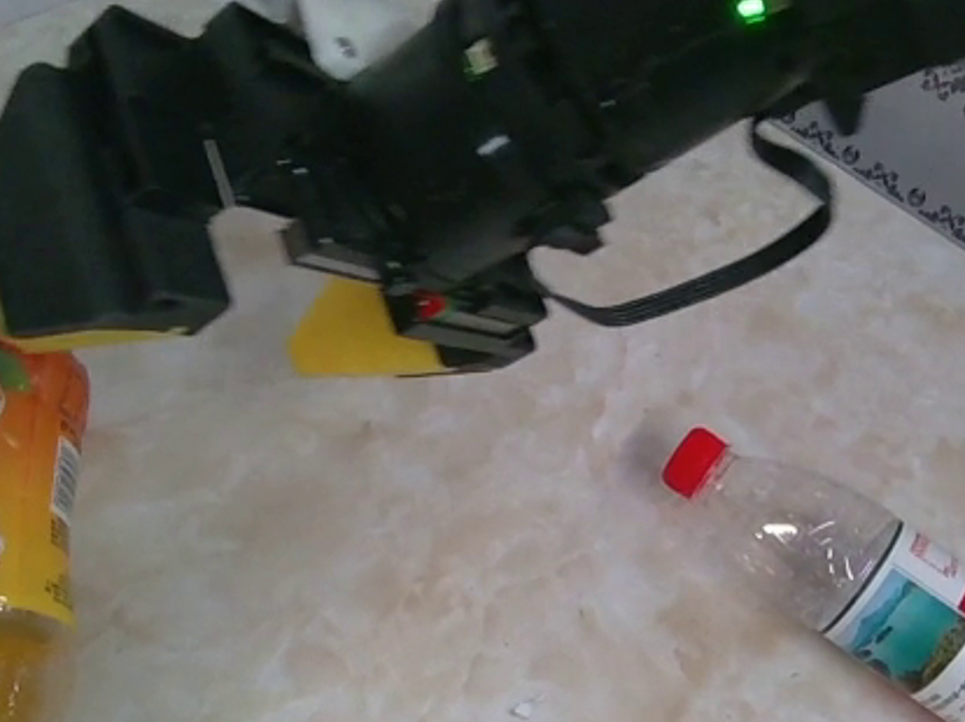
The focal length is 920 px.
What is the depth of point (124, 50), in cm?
19.1
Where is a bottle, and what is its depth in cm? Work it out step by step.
Location: (858, 576)
Opposite edges: (858, 659), (936, 544)
Size in pixels = √((936 - 858)² + (659 - 544)²) = 139 px
Actual size ≈ 6.0 cm
Distance = focal length · actual size / size in pixels = 920 · 6.0 / 139 = 39.7 cm
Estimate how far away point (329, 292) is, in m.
0.31
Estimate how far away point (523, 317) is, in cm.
27.0
